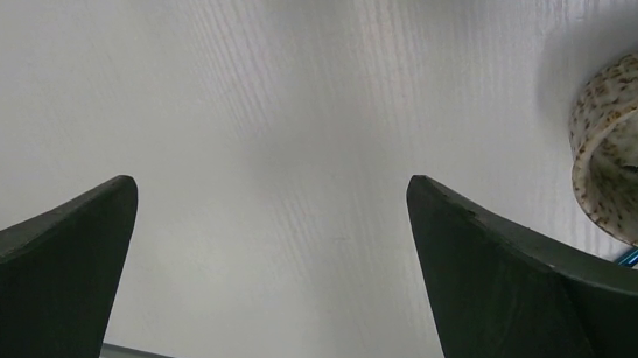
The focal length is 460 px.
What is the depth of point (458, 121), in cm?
20.7
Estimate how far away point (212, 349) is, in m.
0.406
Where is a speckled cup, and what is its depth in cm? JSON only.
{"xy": [612, 117], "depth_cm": 14.7}
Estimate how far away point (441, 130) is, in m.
0.213
